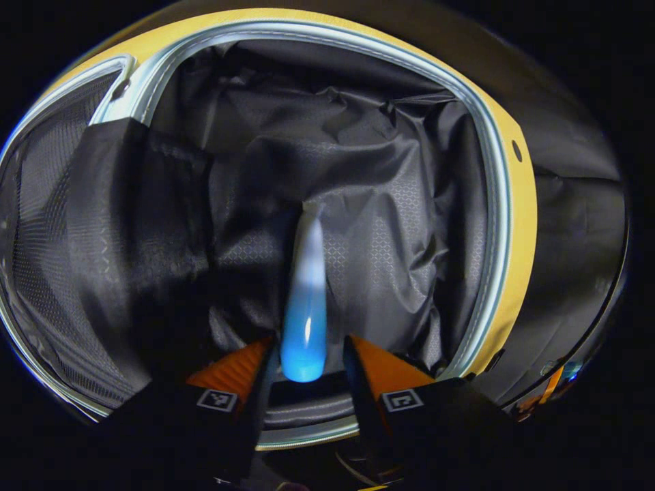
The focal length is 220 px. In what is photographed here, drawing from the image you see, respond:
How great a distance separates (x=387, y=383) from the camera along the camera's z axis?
0.078 m

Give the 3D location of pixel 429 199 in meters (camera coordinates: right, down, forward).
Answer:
(0.084, -0.043, 0.160)

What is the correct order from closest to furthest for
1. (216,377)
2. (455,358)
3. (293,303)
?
1. (216,377)
2. (293,303)
3. (455,358)

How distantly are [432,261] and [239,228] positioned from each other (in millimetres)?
149

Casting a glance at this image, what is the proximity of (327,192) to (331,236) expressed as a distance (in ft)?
0.109

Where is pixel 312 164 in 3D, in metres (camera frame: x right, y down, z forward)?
(-0.009, -0.061, 0.134)

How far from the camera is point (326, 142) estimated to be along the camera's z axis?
0.135 m

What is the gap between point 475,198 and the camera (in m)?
0.128

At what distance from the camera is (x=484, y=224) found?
0.412ft

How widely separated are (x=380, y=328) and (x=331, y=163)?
0.148 m

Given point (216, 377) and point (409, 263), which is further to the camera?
point (409, 263)

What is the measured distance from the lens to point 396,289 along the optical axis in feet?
0.530

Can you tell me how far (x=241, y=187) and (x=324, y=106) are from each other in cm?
9.4

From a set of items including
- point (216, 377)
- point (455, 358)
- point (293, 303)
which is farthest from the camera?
point (455, 358)

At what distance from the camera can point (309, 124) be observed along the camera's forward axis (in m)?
0.130

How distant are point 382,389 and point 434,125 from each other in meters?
0.210

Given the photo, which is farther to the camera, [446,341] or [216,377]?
[446,341]

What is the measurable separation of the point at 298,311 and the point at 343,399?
0.327 feet

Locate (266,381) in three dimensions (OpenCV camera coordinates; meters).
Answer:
(-0.030, 0.078, 0.086)

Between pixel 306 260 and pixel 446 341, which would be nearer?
pixel 306 260

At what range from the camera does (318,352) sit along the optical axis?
11.0 centimetres

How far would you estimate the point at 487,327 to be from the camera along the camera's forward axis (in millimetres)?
122

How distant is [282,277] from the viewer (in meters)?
0.134
